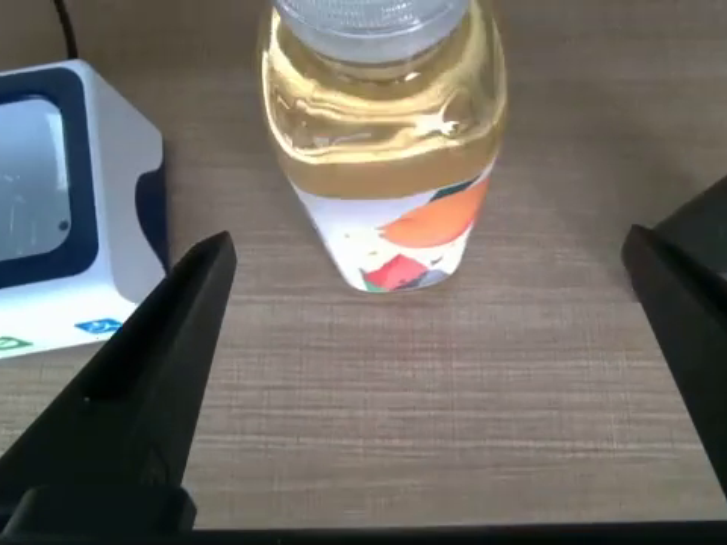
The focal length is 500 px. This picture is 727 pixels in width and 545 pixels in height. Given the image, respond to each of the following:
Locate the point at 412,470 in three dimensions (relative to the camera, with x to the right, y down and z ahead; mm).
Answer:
(22, 89, 220)

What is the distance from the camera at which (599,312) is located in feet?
0.758

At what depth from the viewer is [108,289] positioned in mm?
197

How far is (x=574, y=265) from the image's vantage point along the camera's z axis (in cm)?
23.9

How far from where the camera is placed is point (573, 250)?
0.790 feet

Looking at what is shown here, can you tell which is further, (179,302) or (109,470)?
(179,302)

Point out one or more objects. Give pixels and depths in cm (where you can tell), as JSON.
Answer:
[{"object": "drink bottle", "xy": [388, 137]}, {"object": "scanner", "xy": [9, 212], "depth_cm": 20.8}]

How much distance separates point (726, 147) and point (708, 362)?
0.739 ft

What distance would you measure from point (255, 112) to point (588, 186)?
7.34 inches

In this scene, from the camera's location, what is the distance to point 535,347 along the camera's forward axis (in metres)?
0.229

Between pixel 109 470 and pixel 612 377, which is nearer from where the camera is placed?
pixel 109 470

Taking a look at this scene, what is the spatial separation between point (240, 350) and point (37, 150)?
0.122 meters

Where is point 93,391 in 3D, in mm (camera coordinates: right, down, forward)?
(-41, 18, 77)

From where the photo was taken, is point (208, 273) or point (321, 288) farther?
point (321, 288)

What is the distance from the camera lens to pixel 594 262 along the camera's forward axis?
0.781 feet

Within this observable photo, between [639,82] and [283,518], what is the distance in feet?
0.949

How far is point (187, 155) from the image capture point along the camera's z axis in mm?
277

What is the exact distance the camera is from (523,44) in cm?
27.9
